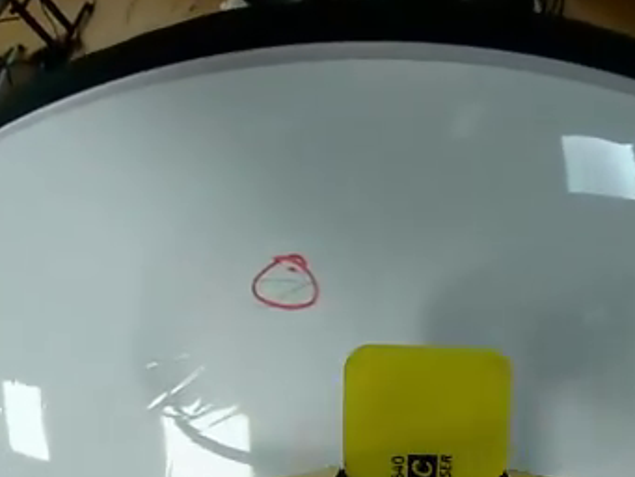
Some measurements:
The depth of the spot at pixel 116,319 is 21 cm.
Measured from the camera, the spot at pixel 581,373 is 16 cm away.
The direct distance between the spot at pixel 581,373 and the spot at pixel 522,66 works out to 19 cm.
